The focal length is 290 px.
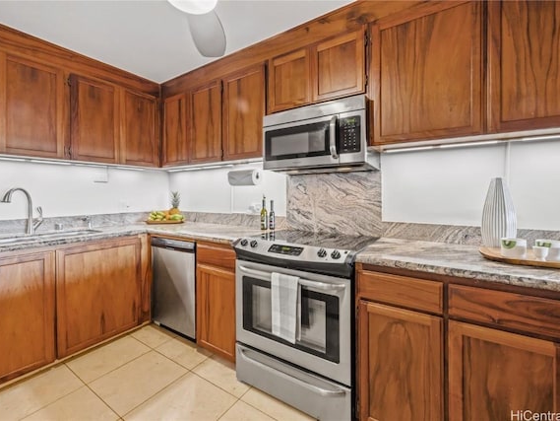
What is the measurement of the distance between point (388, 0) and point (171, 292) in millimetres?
2611

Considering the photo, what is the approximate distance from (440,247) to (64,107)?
3.03 metres

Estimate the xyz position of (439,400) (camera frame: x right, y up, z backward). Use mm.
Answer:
(717, -855, -1308)

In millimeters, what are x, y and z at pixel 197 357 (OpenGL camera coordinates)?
(-636, -1127, -2209)

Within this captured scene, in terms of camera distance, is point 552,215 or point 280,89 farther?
point 280,89

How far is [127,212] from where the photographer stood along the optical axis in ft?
10.2

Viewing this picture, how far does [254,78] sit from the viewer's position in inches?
92.2

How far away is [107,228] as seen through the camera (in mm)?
2761

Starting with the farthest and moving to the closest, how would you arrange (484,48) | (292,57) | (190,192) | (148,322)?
(190,192)
(148,322)
(292,57)
(484,48)

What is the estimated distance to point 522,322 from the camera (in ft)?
3.71

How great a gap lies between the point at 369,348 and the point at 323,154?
1148 mm

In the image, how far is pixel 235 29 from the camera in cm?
210

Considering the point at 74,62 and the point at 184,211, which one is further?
the point at 184,211

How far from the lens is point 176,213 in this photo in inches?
126

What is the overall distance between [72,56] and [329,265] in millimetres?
2696

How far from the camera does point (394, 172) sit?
2.06 meters

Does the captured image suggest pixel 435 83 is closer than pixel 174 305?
Yes

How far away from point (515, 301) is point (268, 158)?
1.61 m

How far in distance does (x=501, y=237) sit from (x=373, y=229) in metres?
0.77

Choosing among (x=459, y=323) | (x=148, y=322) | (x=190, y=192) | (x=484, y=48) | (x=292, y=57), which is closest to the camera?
(x=459, y=323)

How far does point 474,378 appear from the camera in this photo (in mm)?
1237

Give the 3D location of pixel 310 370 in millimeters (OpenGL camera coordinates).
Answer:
(173, -906, -1642)

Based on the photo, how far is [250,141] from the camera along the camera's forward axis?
7.83ft
